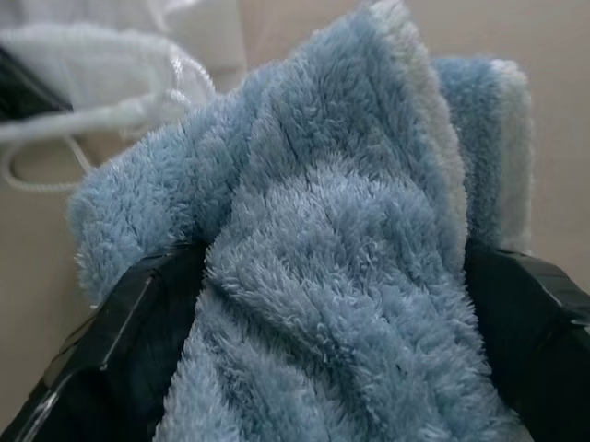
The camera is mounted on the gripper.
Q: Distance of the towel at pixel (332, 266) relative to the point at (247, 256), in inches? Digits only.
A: 0.7
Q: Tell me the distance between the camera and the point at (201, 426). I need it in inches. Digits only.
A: 2.4
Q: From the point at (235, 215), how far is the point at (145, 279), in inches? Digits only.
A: 0.9
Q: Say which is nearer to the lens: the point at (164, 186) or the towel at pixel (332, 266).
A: towel at pixel (332, 266)
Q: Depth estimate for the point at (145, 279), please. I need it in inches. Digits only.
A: 2.7
